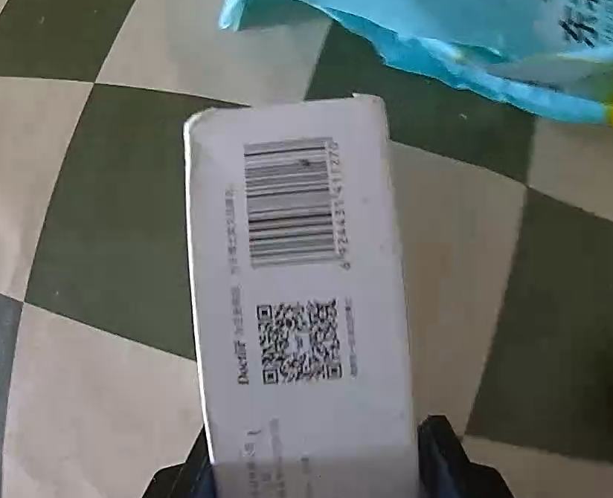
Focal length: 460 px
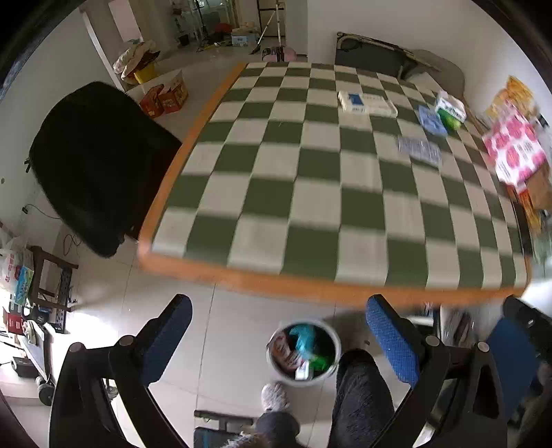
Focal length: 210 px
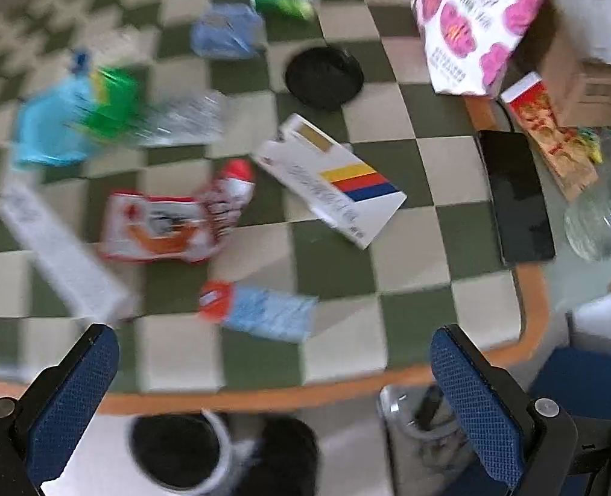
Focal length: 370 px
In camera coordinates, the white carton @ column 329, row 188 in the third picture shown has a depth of 36 centimeters.
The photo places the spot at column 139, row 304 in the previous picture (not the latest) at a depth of 97 centimeters.
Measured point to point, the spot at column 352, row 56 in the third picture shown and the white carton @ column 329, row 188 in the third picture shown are 17 centimeters apart.
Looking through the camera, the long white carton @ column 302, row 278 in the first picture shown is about 10 centimeters away.
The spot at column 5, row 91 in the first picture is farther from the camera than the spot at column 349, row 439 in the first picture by 8 centimeters.
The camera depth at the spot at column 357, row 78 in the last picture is 39 centimeters.
